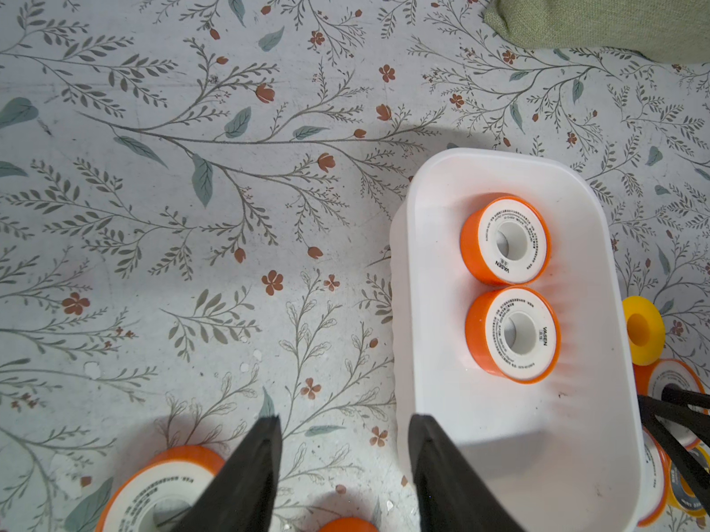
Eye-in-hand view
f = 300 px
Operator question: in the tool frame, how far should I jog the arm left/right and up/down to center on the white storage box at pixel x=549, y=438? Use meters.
Right: 0.160 m, down: 0.141 m
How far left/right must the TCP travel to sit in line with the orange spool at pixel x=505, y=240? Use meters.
Right: 0.129 m
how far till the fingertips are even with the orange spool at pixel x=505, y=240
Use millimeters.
About 173 mm
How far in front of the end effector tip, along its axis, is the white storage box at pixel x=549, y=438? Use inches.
About 3.7 in
